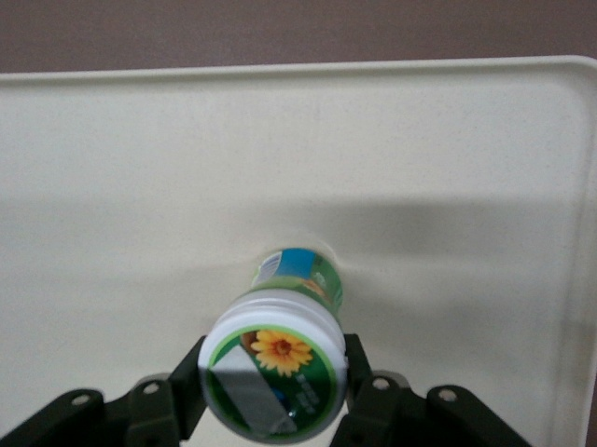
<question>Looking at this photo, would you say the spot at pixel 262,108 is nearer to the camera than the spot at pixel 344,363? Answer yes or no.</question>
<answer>No.</answer>
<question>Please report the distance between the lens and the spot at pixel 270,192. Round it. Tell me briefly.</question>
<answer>Its depth is about 8 inches.</answer>
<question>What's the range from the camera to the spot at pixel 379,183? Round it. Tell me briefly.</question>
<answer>8 inches, roughly.</answer>
